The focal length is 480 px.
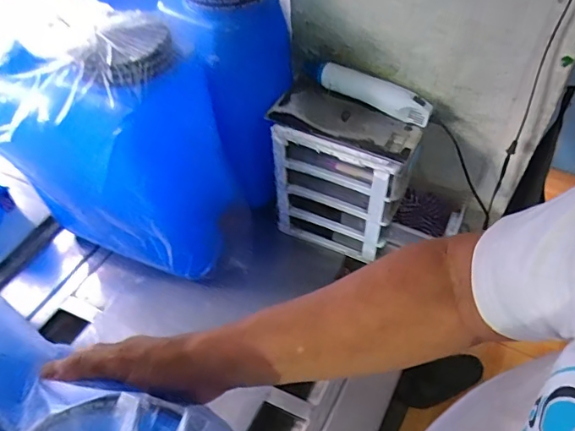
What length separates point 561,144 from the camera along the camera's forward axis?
1.71m

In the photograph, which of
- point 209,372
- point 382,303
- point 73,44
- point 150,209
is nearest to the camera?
point 382,303

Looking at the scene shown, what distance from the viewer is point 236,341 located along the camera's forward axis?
0.38m

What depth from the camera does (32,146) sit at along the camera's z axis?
2.066 ft

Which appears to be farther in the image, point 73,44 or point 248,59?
point 248,59

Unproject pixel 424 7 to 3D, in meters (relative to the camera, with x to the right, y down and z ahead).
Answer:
(0.188, -0.279, 0.649)

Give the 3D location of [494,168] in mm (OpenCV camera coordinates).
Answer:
(354, -81, 779)

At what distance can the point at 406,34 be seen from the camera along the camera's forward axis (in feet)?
2.27

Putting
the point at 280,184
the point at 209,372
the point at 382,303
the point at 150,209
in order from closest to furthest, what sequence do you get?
the point at 382,303 → the point at 209,372 → the point at 150,209 → the point at 280,184

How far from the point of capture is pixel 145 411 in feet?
1.01

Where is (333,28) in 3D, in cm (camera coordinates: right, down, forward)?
(7.5, -27.9, 74.6)

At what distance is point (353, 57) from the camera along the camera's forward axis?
76.7 cm

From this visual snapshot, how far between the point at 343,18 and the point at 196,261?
17.60 inches

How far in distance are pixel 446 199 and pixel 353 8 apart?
1.205 feet

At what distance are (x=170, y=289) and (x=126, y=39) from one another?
1.456 ft

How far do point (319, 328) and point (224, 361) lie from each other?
0.08 metres

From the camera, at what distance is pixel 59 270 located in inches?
38.22

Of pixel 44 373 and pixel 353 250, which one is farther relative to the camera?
pixel 353 250

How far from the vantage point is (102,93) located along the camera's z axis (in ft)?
1.93

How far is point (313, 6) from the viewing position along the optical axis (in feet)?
2.42

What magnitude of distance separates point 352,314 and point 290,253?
0.58 metres

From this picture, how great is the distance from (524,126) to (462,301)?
0.46m

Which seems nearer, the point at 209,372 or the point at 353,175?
the point at 209,372
